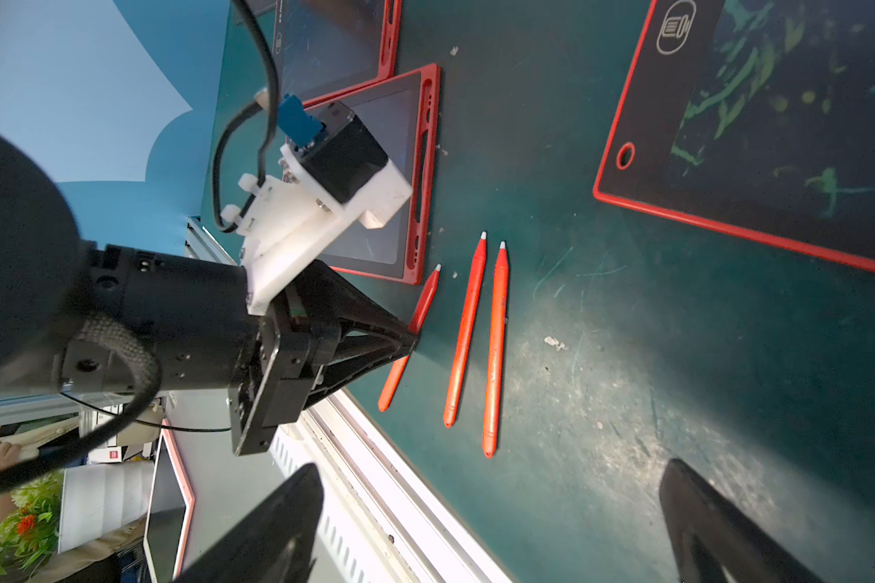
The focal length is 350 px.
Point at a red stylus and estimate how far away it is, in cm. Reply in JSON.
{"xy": [478, 267], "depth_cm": 21.4}
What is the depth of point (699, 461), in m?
0.145
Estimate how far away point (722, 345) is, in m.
0.141
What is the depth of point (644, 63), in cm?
16.0
